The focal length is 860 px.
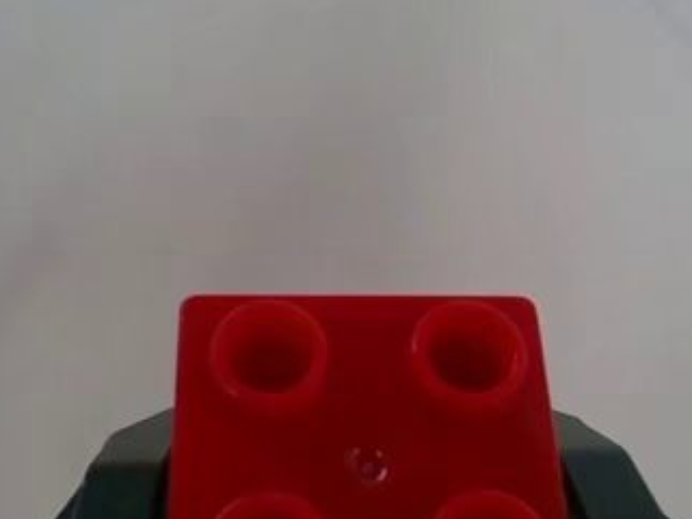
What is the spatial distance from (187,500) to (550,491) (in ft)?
0.097

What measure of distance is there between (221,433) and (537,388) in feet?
0.088

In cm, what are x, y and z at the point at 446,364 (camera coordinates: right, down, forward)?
(0.9, 0.9, 7.5)

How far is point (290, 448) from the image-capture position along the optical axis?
68 millimetres

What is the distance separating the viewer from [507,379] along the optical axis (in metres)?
0.072

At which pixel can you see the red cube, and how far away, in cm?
(370, 483), 6.7 cm

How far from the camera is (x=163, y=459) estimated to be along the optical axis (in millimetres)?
74

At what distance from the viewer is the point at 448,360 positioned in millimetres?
75

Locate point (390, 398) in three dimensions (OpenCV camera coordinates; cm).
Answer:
(0.4, 1.2, 7.1)

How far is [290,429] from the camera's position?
2.72 inches

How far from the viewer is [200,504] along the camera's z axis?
66mm

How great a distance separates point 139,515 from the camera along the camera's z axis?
66mm

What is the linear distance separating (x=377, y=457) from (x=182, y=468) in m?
0.016

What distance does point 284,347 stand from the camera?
7.3cm
